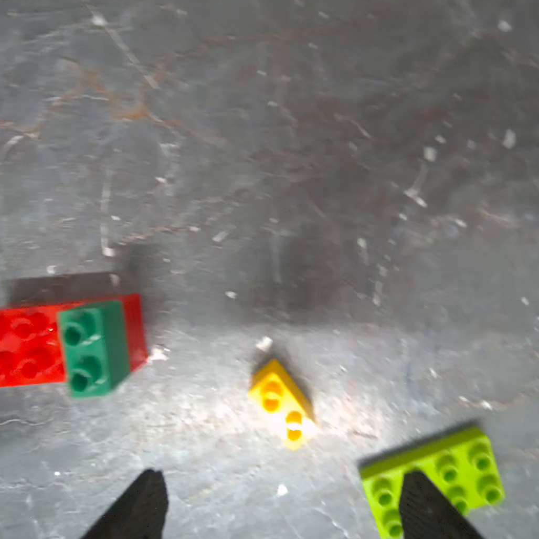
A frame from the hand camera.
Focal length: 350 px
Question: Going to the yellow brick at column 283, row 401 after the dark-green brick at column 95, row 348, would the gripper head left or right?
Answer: right

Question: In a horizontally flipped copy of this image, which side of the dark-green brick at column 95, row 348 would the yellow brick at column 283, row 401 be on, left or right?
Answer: left

